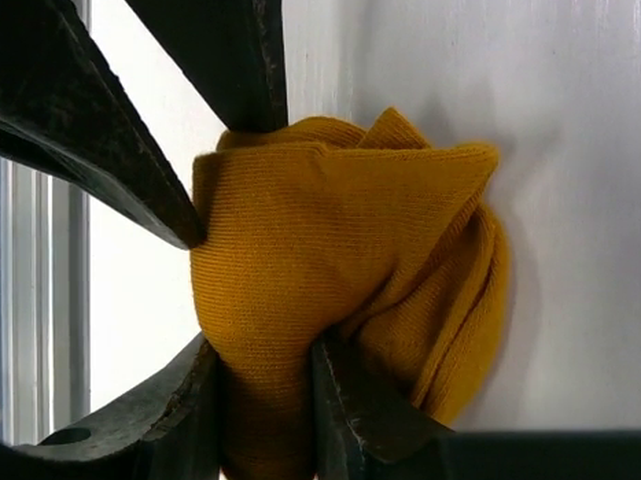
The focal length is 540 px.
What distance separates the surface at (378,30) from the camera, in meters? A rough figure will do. 0.15
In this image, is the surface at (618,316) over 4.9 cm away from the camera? Yes
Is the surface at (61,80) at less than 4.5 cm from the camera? No
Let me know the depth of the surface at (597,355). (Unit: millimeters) 116
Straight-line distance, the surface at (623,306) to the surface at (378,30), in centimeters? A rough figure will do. 9
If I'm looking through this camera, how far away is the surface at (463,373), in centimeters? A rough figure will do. 13
